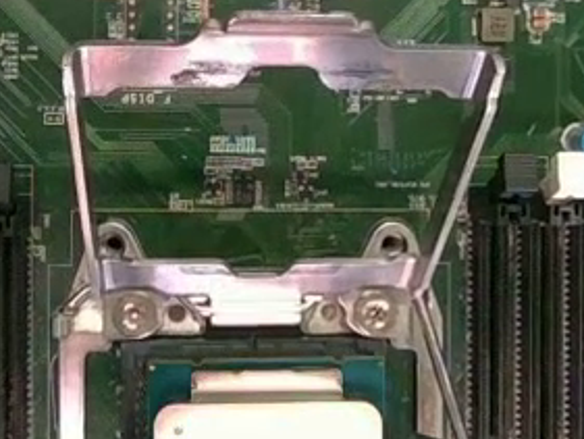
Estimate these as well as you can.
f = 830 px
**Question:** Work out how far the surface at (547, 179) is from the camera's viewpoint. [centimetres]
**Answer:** 15.8

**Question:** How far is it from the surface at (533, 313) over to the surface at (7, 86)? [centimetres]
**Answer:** 11.4

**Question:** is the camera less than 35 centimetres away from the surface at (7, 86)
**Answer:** yep

